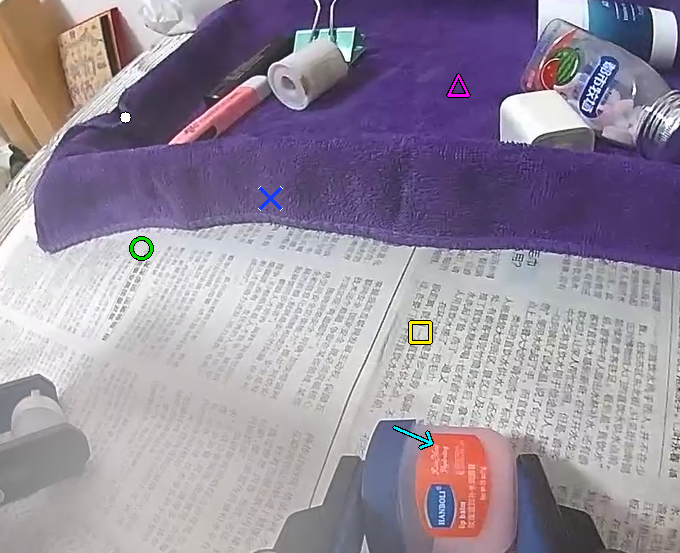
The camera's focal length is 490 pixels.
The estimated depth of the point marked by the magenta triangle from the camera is 231 millimetres.
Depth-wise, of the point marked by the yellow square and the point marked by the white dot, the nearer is the point marked by the yellow square.
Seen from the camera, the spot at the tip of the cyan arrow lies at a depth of 108 millimetres.
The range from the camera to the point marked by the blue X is 189 millimetres.
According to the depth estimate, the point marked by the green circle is 219 millimetres from the camera.
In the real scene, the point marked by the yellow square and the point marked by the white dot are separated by 209 millimetres, point to point.
